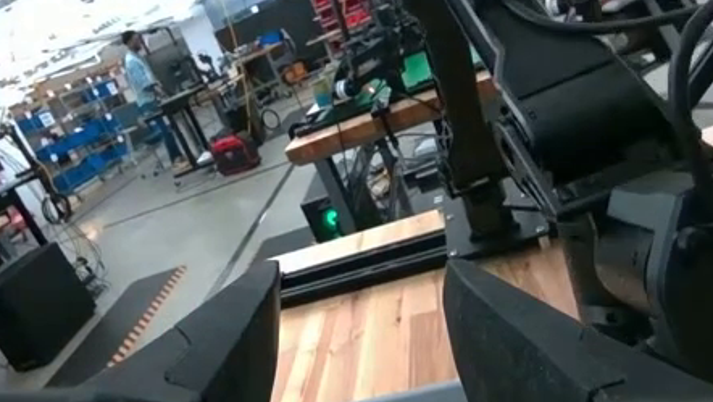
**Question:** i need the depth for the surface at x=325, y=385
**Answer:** about 58 cm

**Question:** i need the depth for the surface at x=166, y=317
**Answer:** about 293 cm

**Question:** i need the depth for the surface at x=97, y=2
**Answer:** about 517 cm

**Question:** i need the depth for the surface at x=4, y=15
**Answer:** about 481 cm

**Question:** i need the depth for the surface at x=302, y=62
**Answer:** about 547 cm

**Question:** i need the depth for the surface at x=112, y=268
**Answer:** about 410 cm

